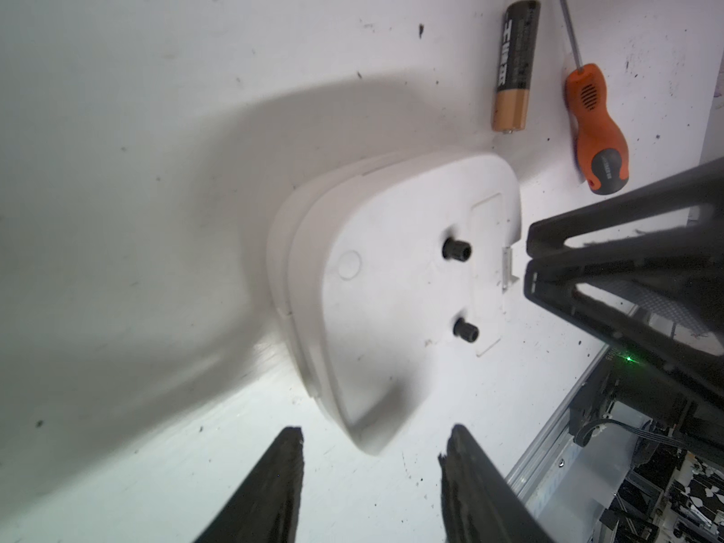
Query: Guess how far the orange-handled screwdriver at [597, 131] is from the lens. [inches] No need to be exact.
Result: 7 inches
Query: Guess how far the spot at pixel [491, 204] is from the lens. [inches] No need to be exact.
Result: 4 inches
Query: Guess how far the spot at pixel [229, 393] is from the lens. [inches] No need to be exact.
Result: 4 inches
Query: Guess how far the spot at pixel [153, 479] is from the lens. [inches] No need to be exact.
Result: 4 inches
